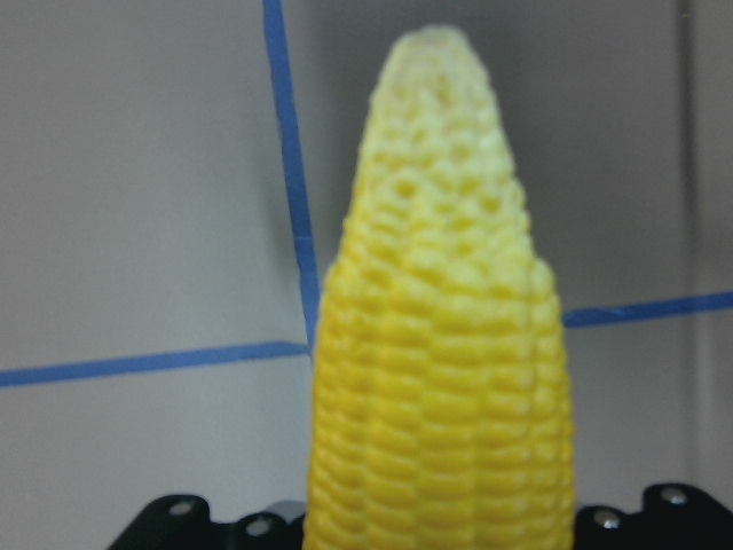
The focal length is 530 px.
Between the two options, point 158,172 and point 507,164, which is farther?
point 158,172

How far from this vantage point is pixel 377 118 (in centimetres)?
11.0

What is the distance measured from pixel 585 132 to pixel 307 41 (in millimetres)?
145

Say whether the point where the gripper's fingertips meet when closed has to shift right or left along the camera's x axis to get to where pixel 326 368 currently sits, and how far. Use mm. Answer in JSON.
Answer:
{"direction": "left", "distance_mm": 21}

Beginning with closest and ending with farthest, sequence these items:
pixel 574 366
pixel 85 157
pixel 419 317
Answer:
pixel 419 317, pixel 85 157, pixel 574 366

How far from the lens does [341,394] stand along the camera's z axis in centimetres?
10.5

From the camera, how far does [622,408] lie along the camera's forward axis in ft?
0.965

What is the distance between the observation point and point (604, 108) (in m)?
0.265

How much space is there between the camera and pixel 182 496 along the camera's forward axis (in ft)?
0.378

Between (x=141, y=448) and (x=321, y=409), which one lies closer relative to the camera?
(x=321, y=409)

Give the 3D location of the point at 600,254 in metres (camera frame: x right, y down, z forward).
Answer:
(0.121, -0.012, 0.279)

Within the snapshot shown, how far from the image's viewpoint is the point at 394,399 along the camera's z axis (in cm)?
10.0

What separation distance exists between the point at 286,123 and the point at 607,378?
0.219m

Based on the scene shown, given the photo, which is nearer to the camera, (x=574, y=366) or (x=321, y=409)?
(x=321, y=409)

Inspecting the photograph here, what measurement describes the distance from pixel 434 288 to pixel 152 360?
23.0 centimetres

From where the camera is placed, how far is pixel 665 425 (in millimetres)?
294

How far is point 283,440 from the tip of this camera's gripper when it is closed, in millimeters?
151

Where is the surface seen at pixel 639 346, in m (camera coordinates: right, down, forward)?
(0.146, 0.038, 0.288)

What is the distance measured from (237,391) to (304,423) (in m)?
0.040

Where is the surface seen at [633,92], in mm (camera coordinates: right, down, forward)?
(131, -92, 263)

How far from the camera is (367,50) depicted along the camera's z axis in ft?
0.851

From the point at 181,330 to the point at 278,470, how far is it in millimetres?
95

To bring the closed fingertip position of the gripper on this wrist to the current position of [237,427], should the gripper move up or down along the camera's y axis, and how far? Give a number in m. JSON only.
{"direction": "down", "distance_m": 0.026}

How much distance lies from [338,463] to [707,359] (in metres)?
0.260

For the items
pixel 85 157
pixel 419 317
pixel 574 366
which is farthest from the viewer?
pixel 574 366

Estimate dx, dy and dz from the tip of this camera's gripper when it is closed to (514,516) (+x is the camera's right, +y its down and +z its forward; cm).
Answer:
(1.5, -1.3, -6.2)

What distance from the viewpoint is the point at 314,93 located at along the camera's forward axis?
264 millimetres
